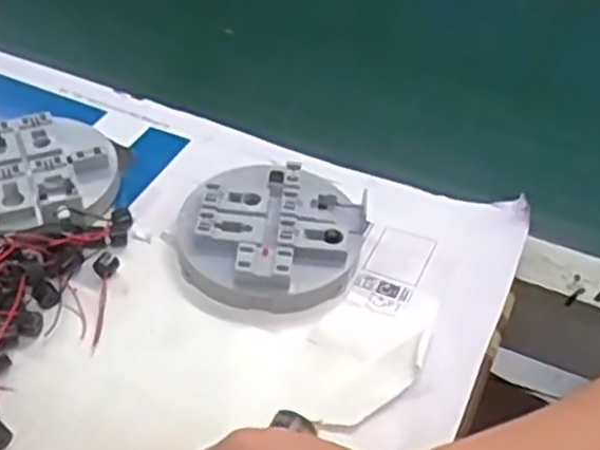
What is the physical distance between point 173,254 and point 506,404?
42.3 cm

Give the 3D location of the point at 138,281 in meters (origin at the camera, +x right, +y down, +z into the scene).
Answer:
(-0.087, 0.031, 0.435)

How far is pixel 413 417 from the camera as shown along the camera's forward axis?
1.255 ft

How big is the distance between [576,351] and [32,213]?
0.316 m

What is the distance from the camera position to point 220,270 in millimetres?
420

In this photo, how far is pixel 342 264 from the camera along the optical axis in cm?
43.5

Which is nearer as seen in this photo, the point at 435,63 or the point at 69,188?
the point at 69,188

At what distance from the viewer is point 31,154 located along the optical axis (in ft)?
1.553

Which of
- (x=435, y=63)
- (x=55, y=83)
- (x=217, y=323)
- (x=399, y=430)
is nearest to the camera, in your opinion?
(x=399, y=430)

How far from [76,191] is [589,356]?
307 millimetres

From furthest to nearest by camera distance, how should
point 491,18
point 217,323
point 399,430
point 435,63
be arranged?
1. point 435,63
2. point 491,18
3. point 217,323
4. point 399,430

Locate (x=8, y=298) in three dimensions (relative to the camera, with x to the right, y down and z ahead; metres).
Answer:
(-0.147, 0.037, 0.405)

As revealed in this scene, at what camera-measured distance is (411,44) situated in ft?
3.206

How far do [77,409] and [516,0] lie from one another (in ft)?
2.116

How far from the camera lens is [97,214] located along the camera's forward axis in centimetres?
45.4

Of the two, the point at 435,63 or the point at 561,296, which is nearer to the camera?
the point at 561,296

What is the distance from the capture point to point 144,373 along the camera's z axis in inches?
15.53

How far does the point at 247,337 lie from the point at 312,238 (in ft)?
0.217

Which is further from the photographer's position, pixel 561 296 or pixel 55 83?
pixel 55 83

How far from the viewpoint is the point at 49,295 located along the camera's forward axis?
416 mm

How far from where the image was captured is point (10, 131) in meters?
0.488

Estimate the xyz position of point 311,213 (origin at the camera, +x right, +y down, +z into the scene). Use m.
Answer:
(0.006, -0.006, 0.454)

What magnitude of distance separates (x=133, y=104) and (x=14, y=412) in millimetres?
248
